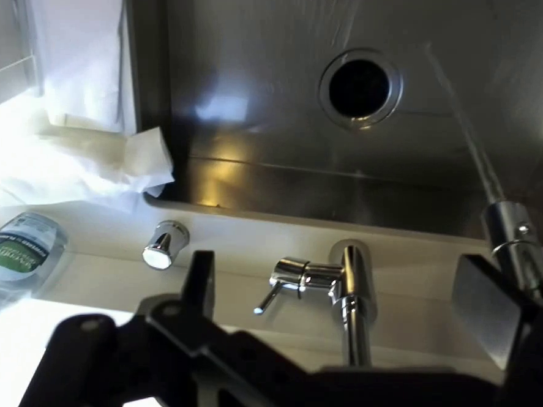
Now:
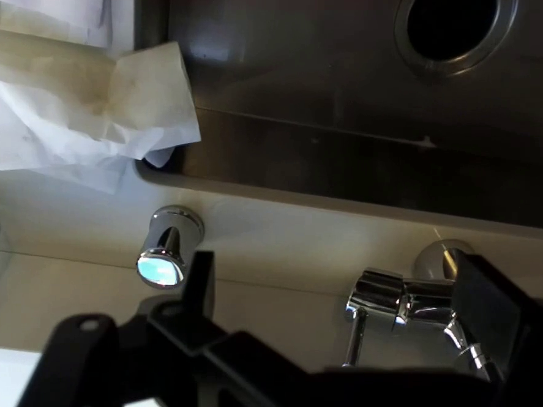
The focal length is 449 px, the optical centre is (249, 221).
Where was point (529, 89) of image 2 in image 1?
[428, 132]
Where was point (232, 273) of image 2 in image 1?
hidden
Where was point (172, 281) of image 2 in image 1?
[164, 266]
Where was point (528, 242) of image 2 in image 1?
[403, 240]
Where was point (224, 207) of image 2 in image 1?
[198, 220]
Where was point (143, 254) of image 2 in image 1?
[146, 248]
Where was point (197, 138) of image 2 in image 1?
[171, 180]
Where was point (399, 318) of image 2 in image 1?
[301, 286]
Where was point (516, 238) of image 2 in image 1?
[393, 237]
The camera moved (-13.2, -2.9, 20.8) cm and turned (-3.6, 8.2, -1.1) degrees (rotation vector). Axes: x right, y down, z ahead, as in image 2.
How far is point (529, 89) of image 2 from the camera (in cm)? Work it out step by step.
In image 1: (428, 132)
Lens distortion: small
Corrected for the turn = (428, 132) rotated by (3.6, -8.2, 1.1) degrees = (361, 110)
Parallax in x = 361 - 529 = -168 px
Pixels from centre = 361 - 249 = 112 px
Depth = (focal length · move right - pixels from centre · move ahead) / parallax = (449 · (-13.2) - 112 · 20.8) / (-168) = (-5926.8 - 2329.6) / (-168) = -8256.4 / (-168) = 49.1 cm
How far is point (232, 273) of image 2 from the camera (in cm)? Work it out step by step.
In image 1: hidden, so can't triangulate
Depth by eye ≈ 42.3 cm
